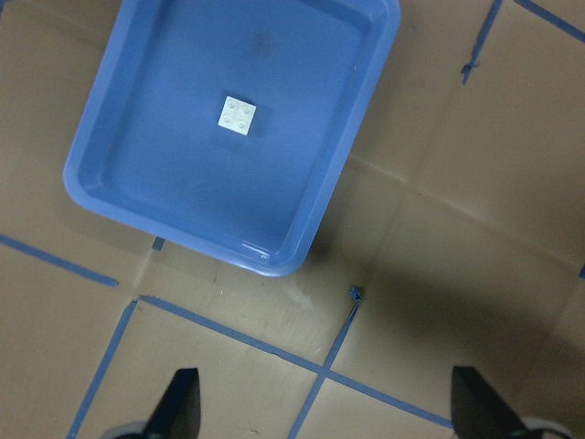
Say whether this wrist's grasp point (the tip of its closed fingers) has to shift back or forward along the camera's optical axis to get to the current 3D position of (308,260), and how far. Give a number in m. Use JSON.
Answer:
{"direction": "forward", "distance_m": 0.339}

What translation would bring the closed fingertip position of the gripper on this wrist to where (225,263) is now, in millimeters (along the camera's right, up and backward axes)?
(-94, 6, -331)

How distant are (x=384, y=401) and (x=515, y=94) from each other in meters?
0.40

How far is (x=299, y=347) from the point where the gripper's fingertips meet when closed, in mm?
364

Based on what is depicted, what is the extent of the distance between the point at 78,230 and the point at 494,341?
1.696ft

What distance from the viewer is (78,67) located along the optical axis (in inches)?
17.82

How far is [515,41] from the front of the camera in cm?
48.2

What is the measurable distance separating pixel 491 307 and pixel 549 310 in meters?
0.08

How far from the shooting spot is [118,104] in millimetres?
433

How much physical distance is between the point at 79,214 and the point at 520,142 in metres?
0.52

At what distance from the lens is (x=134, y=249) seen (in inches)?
18.94

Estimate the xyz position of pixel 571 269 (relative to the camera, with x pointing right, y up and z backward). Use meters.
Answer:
(0.343, -0.063, -0.525)

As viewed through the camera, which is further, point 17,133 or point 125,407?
point 125,407

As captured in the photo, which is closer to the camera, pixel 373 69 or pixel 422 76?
pixel 373 69

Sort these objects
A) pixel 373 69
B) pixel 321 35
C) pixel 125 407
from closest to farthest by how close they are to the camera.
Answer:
pixel 373 69 < pixel 321 35 < pixel 125 407

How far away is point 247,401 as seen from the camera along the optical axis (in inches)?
20.28

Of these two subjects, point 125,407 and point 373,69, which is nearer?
point 373,69

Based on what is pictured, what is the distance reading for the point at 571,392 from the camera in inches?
21.58

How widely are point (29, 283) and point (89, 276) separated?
6.6 cm

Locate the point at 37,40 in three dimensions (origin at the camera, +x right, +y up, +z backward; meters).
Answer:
(-0.275, 0.189, -0.445)

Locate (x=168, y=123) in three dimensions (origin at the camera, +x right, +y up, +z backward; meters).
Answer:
(-0.141, 0.105, -0.465)

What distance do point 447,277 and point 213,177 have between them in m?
0.30

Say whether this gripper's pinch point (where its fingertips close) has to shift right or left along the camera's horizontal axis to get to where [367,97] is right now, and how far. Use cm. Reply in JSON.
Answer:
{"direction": "right", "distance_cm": 6.2}

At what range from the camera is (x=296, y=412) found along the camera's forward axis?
0.52m

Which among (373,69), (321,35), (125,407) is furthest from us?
(125,407)

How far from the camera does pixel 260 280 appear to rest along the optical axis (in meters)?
0.50

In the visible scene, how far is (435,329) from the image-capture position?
522 millimetres
